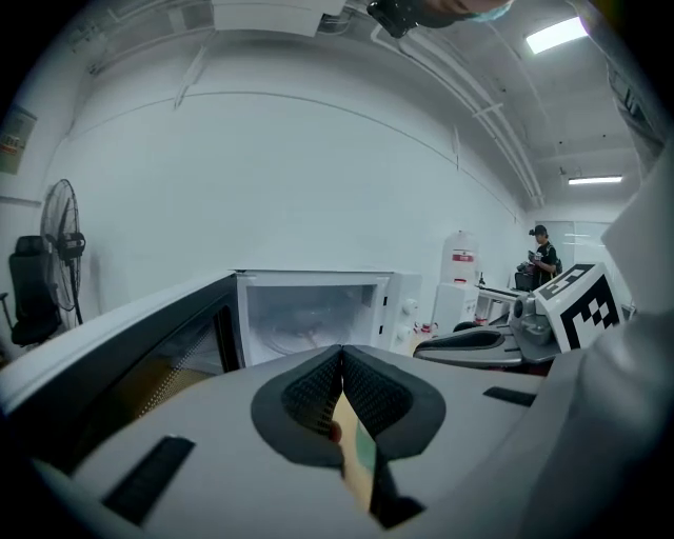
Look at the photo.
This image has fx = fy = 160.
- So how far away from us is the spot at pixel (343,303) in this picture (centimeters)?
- approximately 51.8 cm
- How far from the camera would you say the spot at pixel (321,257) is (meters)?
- approximately 0.962 m
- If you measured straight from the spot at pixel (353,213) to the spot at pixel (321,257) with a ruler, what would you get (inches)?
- approximately 14.0 in
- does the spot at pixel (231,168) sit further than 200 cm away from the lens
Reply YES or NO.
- NO
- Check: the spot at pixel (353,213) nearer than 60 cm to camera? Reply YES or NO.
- NO
